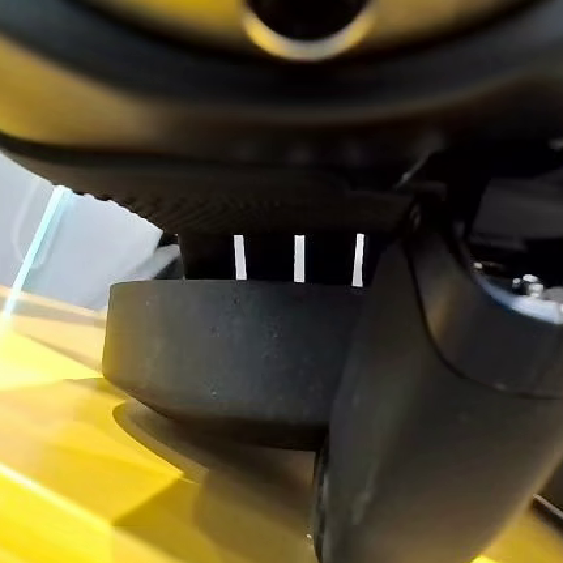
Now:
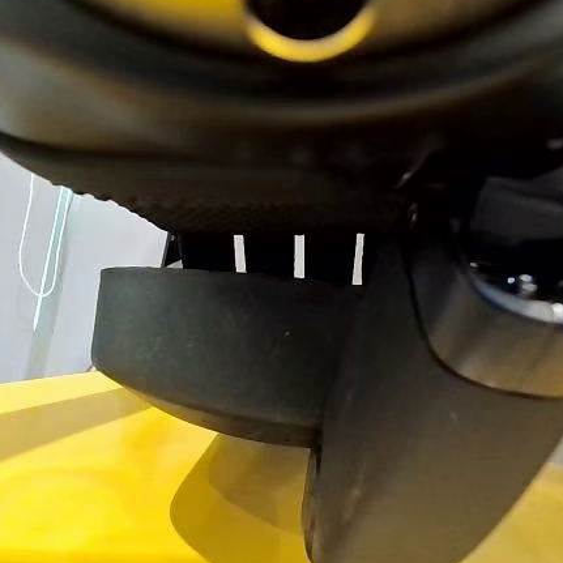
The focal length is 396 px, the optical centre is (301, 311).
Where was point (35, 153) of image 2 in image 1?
on the gripper
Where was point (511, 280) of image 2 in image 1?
on the gripper
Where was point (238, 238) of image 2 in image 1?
on the gripper
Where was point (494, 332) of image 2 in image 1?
on the gripper
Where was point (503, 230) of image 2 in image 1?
on the gripper
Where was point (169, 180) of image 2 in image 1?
on the gripper
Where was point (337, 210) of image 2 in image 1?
on the gripper
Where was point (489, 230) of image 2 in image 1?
on the gripper
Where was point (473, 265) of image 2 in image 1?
on the gripper
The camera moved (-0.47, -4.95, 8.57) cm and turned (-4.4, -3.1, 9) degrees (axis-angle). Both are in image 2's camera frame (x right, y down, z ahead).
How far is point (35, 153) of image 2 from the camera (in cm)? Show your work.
Match in image 1: it moves with the camera, so can't triangulate
Depth by eye ~ 6.2 cm
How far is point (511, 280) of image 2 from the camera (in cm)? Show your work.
Match in image 1: it moves with the camera, so can't triangulate
Depth by eye ~ 5.9 cm
